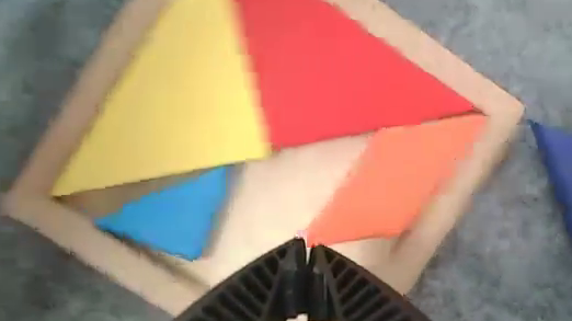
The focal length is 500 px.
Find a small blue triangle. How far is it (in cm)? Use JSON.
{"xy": [170, 214], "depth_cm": 17.0}
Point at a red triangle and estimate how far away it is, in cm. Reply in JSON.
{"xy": [333, 68], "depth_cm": 16.8}
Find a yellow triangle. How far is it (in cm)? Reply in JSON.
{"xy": [175, 107], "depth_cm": 16.7}
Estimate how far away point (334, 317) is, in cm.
10.3
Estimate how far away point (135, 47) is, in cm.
16.6
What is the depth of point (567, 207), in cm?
17.7
